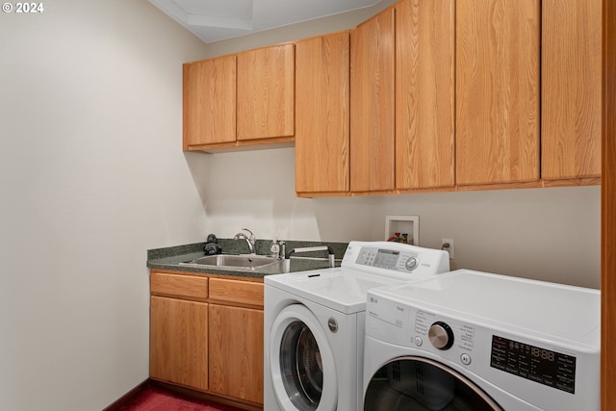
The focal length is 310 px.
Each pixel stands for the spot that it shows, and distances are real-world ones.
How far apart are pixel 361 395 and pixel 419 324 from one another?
46 centimetres

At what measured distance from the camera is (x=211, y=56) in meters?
2.75

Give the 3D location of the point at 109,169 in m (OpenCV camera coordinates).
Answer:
(-1.21, -0.22, 1.88)

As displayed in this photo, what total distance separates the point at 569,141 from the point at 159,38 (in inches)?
99.6

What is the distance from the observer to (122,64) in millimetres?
1963

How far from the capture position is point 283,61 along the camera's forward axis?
2148mm

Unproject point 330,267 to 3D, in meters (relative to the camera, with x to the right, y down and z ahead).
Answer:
(0.15, 0.41, 2.06)

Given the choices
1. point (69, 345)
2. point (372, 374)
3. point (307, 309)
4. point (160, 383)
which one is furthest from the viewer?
point (160, 383)

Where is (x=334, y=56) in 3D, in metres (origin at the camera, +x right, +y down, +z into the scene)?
(0.17, -0.96, 1.99)

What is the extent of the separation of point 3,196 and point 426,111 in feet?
6.61

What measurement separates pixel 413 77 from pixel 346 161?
23.8 inches

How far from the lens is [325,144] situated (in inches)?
79.4

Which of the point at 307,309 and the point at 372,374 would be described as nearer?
the point at 372,374

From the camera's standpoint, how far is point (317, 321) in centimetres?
133

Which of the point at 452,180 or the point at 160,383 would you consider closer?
the point at 452,180

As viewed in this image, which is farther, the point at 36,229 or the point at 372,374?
the point at 36,229

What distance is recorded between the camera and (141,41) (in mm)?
2104

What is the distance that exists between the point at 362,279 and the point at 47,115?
1817 mm

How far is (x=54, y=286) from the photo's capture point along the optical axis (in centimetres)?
158

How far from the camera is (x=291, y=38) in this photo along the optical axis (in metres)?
2.46

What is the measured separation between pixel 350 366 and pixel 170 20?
263 centimetres

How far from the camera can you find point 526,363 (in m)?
0.71

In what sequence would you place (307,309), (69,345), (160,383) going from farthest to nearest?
(160,383) > (69,345) > (307,309)
